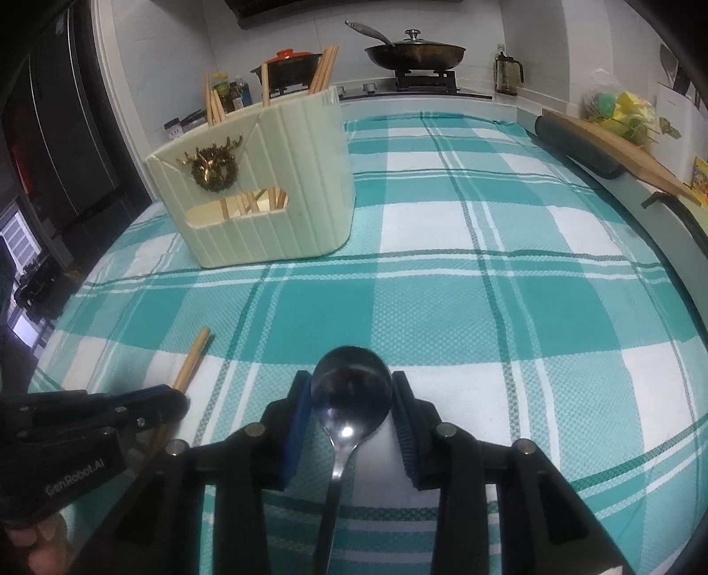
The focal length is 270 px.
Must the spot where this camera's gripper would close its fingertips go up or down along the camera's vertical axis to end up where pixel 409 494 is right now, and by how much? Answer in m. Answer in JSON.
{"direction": "down", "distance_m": 0.048}

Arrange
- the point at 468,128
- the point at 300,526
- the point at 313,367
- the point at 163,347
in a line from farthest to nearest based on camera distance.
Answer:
the point at 468,128 → the point at 163,347 → the point at 313,367 → the point at 300,526

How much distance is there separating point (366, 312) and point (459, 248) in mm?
93

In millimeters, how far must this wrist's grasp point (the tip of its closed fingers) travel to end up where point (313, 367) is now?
30

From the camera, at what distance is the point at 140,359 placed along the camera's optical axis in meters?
0.17

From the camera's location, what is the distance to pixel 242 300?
196 millimetres

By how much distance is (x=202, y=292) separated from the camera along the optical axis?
213 mm

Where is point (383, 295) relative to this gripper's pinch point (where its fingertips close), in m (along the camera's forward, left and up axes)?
(0.048, -0.021, 0.043)

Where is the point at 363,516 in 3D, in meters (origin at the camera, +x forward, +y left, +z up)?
(0.094, -0.006, -0.094)

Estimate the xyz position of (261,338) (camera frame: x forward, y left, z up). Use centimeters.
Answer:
(17.0, 5.7, -2.1)

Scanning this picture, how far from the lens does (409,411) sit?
3.33 inches

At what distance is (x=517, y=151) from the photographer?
0.34 meters

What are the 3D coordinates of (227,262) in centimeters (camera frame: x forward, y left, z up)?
(22.6, 10.9, 3.9)

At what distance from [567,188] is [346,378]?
1.211 feet

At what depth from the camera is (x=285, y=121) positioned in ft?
0.43

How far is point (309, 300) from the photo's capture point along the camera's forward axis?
185 mm

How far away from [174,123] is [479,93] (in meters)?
0.90

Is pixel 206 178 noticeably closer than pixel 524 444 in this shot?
No

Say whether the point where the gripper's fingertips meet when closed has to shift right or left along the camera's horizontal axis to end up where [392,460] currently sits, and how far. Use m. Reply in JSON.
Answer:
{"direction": "right", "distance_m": 0.019}

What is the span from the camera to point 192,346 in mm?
164

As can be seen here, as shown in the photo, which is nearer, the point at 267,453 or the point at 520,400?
the point at 267,453

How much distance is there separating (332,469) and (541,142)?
2.026ft

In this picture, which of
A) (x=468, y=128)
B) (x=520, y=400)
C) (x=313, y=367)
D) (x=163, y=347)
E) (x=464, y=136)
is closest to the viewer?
(x=520, y=400)

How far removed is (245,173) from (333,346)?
12.9 cm

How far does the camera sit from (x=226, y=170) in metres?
0.16

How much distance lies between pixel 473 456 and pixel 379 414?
4.6 centimetres
